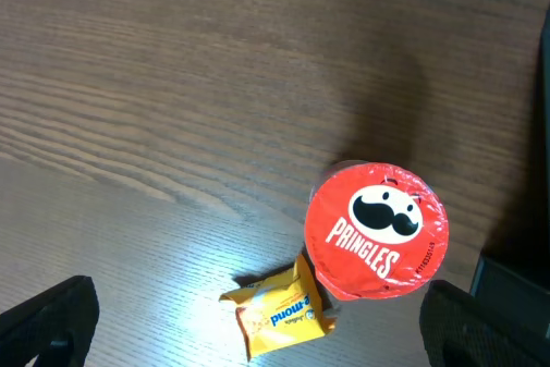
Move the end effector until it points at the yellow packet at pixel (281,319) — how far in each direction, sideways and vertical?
Right 1.9 centimeters; down 14.2 centimeters
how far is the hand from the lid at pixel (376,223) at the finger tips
10.6 centimeters
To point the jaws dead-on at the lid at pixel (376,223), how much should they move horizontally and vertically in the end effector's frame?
Right 6.2 centimeters; down 3.1 centimeters
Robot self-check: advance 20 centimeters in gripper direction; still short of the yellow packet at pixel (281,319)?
No
